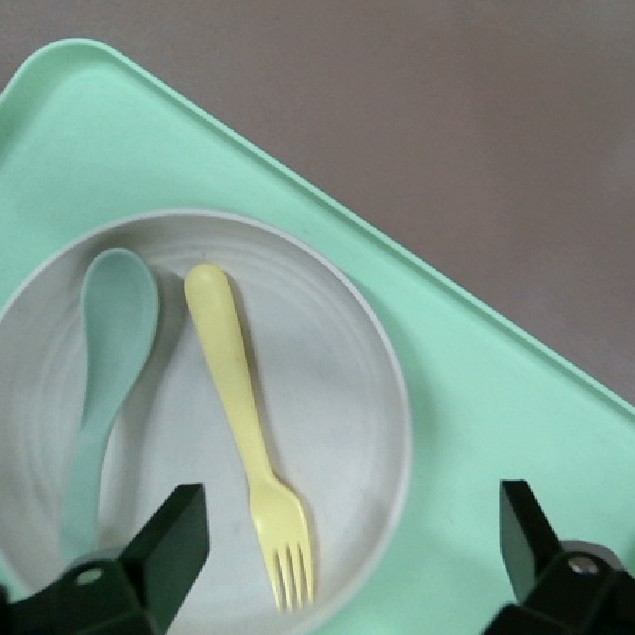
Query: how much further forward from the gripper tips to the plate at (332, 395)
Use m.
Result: 0.097
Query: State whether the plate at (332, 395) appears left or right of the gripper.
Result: left
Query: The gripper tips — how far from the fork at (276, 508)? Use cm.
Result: 10.8
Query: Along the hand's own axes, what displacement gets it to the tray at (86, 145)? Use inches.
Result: left 5.5, then up 4.9, then forward 4.8
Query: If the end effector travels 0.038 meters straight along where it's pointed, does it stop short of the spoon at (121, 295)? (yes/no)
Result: Yes
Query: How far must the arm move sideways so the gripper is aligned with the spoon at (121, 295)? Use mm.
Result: left 113
